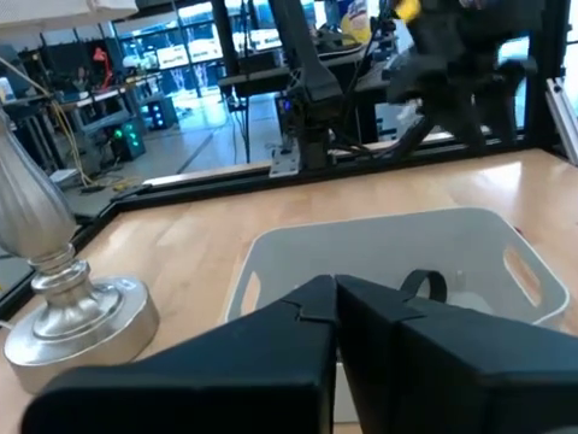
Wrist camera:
[request] please estimate depth for point x=106, y=212
(Unit: inches) Answer in JSON.
[reply] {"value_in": 26.4}
[request] please estimate depth for the bin at x=387, y=259
(Unit: inches) Answer in JSON.
[reply] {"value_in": 13.2}
[request] please estimate depth for point x=390, y=200
(Unit: inches) Answer in JSON.
[reply] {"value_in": 21.3}
[request] please estimate depth for point x=160, y=194
(Unit: inches) Answer in JSON.
[reply] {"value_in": 27.4}
[request] please estimate depth for point x=411, y=279
(Unit: inches) Answer in JSON.
[reply] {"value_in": 13.0}
[request] please estimate depth for point x=18, y=99
(Unit: inches) Answer in JSON.
[reply] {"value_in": 143.3}
[request] How long would a straight line from point x=160, y=194 to the bin at x=387, y=259 be in inches? Answer in JSON.
[reply] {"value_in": 19.0}
[request] what depth is point x=393, y=299 at
(Unit: inches) Answer in JSON.
[reply] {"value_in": 3.2}
